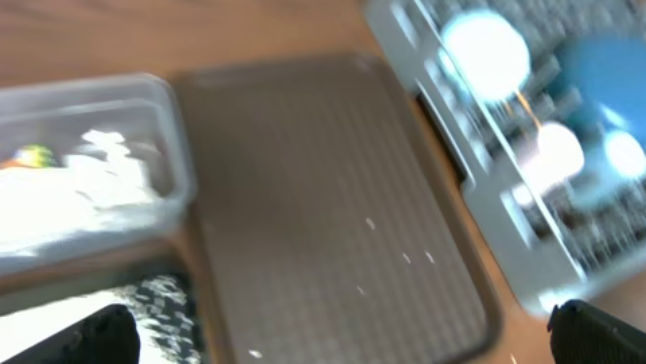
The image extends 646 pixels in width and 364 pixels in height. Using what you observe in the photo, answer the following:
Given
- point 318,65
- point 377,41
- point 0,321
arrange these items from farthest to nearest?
point 377,41
point 318,65
point 0,321

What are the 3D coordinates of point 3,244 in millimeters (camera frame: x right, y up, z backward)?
(-237, -46, -333)

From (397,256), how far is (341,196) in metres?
0.09

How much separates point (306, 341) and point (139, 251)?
0.18m

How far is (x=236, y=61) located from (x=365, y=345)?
0.37 m

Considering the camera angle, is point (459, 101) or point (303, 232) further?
point (459, 101)

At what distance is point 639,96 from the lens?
55.8 centimetres

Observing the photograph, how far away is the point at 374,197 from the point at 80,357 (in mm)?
450

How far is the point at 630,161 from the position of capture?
491 mm

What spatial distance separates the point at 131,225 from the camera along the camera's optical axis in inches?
15.60

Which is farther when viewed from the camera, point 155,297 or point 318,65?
point 318,65

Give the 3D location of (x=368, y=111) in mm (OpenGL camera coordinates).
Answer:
(59, 92, -567)

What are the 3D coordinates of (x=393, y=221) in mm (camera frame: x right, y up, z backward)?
(83, -46, -509)

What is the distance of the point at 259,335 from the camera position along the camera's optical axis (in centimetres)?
42.5

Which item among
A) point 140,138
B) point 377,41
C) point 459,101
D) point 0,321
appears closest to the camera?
point 0,321

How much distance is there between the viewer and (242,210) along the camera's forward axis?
0.47 metres

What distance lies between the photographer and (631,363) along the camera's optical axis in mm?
69

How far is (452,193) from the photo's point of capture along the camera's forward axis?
0.54 meters

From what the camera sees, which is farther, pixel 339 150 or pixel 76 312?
pixel 339 150

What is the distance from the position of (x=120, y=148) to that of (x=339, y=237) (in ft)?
0.82

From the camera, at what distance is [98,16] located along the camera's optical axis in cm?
53.7

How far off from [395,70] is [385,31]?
0.06 m

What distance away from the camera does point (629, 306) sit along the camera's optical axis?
1.766ft
